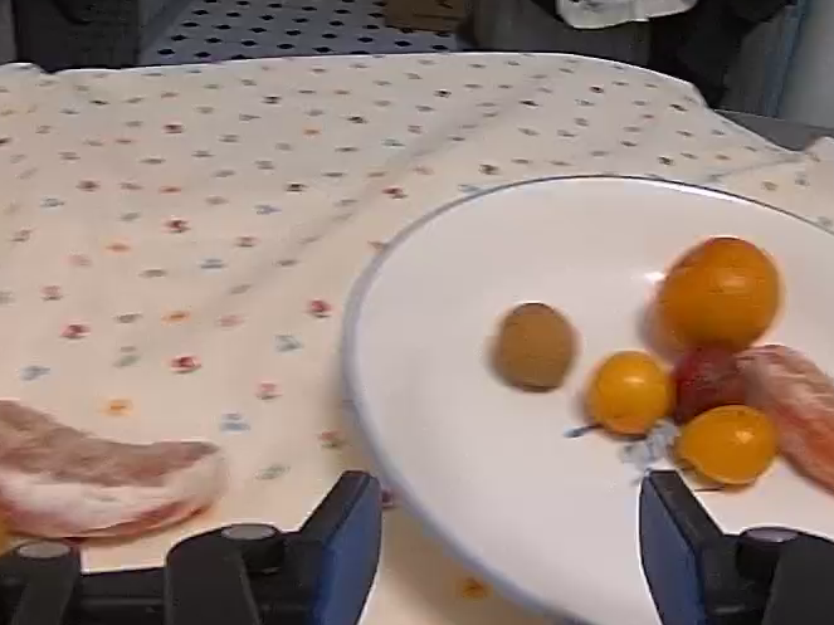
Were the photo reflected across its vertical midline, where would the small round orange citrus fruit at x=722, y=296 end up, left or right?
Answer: Left.
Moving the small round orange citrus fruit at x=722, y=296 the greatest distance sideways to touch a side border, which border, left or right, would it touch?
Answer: Left.
